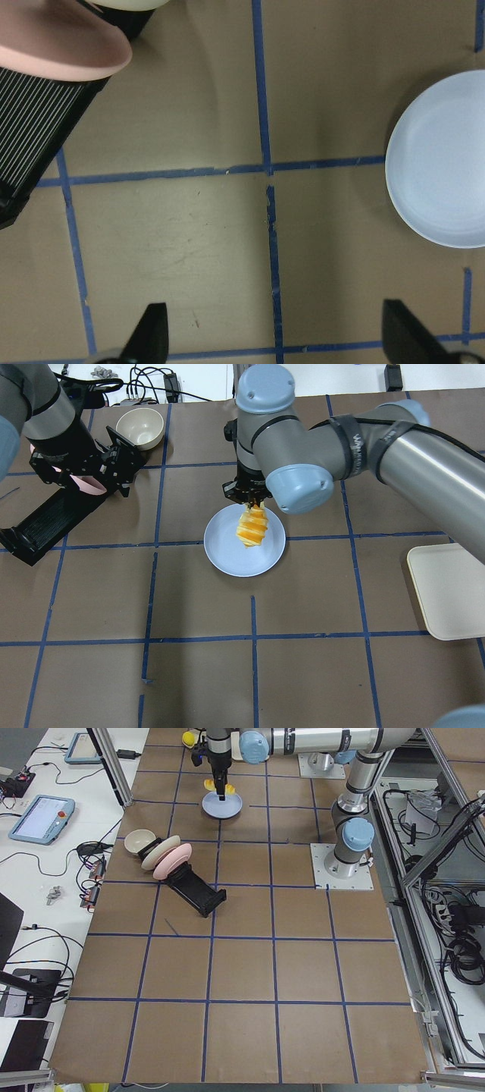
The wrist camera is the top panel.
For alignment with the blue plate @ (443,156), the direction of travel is right.
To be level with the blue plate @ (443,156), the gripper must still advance 257 mm.
